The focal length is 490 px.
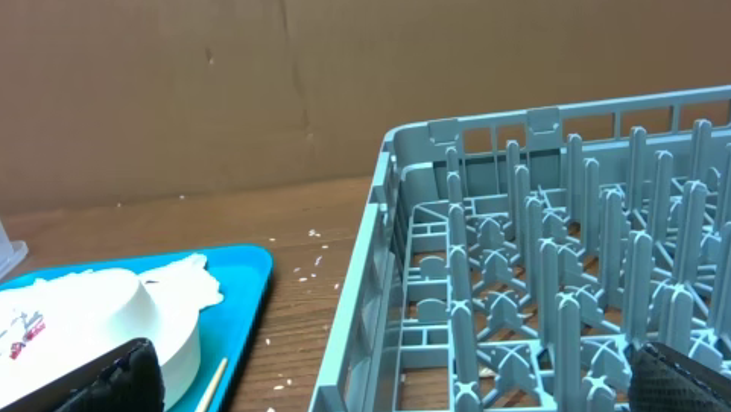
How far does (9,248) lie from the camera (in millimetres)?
599

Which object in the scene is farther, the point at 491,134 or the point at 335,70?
the point at 335,70

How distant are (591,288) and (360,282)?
20.3cm

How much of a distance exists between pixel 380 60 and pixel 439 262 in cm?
28.3

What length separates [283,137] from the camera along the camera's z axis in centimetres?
63.7

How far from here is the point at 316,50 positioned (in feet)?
1.89

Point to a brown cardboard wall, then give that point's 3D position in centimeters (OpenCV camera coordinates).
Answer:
(368, 37), at (0.5, -19.5, 56.2)

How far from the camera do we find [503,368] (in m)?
0.29

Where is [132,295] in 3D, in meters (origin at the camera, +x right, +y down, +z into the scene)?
(-0.148, 0.057, 0.325)

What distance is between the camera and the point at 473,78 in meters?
0.57

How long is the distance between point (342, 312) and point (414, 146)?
27.0 centimetres

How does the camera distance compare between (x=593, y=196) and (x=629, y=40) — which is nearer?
(x=593, y=196)

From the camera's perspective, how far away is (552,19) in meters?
0.53

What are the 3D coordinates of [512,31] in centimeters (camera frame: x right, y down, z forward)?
(16.8, -19.8, 54.2)

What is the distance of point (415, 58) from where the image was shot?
0.57m

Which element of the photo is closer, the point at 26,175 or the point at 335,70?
the point at 335,70

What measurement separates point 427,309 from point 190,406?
175 mm

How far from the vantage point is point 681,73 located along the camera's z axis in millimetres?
544
